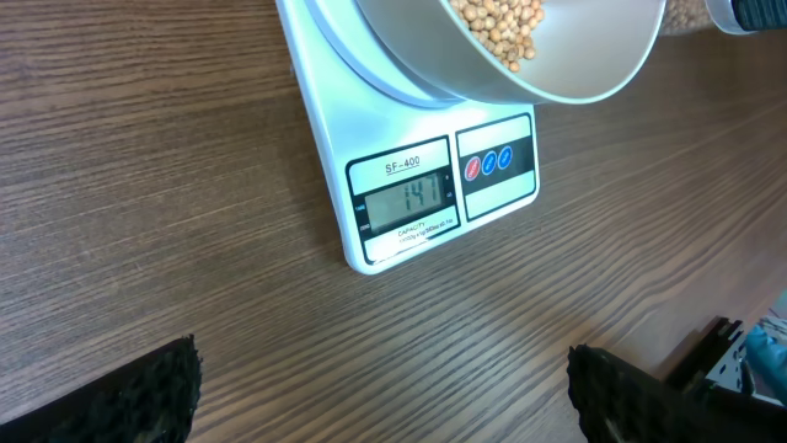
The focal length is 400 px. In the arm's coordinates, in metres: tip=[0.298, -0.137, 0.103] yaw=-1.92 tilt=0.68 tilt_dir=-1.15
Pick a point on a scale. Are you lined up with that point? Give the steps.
Scale: at (431, 154)
Going straight down, the gripper lands at: (273, 289)
Offset right in the picture ≈ 0.078 m
Offset up in the picture ≈ 0.071 m
Picture right, in the arm's axes = (cos(yaw), sin(yaw)) = (cos(-1.92), sin(-1.92)) = (-0.342, -0.940)
Picture up, in the arm's axes = (-sin(yaw), cos(yaw)) = (0.940, -0.342)
Move = offset right · picture right + offset up · picture up = 0.078 · (-0.342, -0.940) + 0.071 · (0.940, -0.342) = (0.040, -0.098) m
Goal = tip + move = (0.298, -0.137) + (0.040, -0.098) = (0.338, -0.235) m
Length of the move = √(0.040² + (-0.098)²) = 0.106 m
Lined up (within 0.02 m)? 0.106 ≥ 0.02, so no
